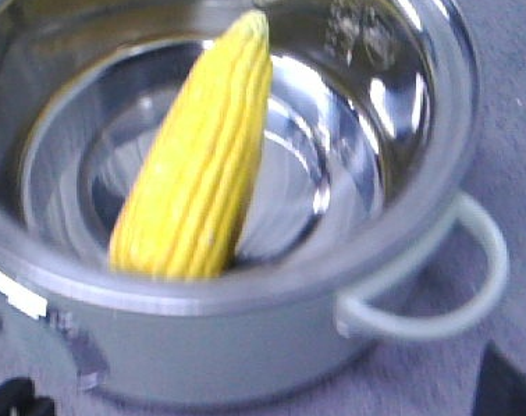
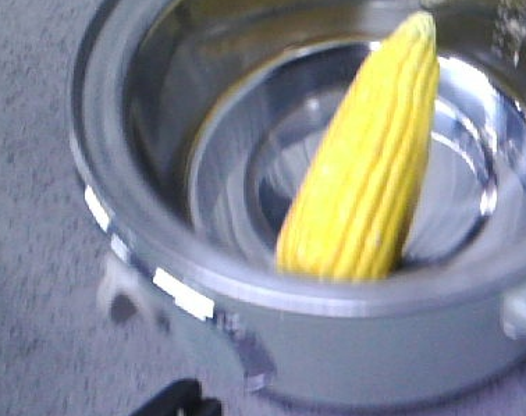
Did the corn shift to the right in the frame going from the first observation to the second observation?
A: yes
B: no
A
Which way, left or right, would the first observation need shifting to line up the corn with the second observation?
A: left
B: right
B
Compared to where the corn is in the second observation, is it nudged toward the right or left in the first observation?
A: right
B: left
B
